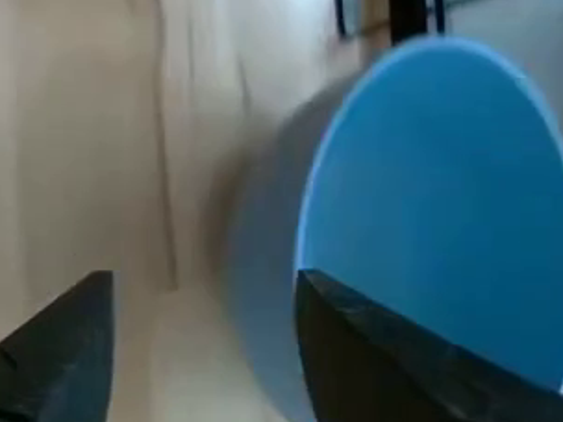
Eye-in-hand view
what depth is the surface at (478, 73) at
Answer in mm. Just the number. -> 228
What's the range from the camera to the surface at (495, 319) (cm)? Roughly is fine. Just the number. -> 26
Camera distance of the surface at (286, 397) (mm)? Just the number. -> 187
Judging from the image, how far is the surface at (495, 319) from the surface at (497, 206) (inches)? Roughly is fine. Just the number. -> 2
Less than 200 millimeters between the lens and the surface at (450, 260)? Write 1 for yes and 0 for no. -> 0
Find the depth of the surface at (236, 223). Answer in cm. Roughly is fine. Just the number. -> 22
